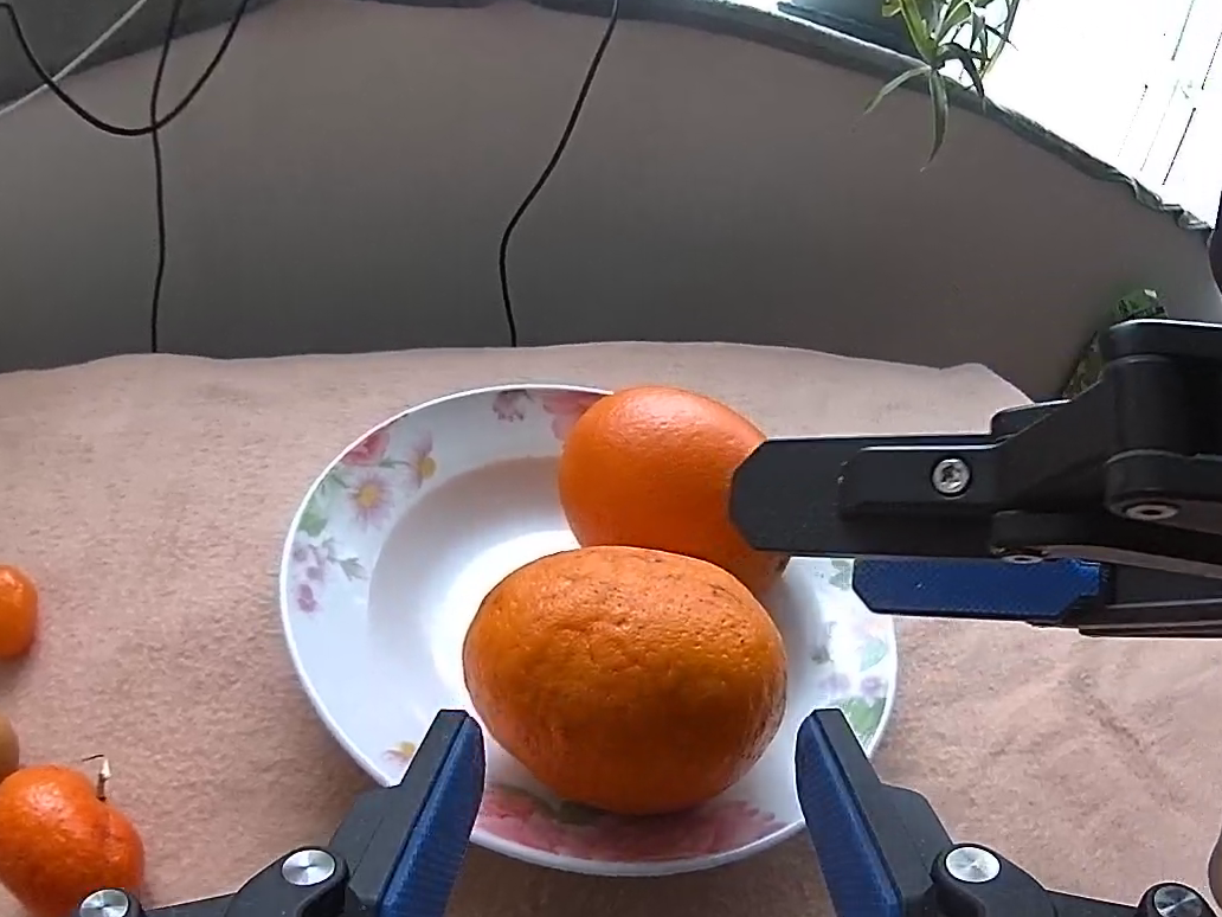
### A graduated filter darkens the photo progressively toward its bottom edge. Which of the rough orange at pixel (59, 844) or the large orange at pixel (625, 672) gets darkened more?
the rough orange

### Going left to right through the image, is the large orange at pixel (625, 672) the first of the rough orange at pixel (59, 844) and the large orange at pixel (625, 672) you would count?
no

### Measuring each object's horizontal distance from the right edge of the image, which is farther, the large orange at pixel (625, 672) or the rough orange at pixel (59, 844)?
the rough orange

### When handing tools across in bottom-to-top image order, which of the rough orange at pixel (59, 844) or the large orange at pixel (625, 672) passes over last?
the large orange

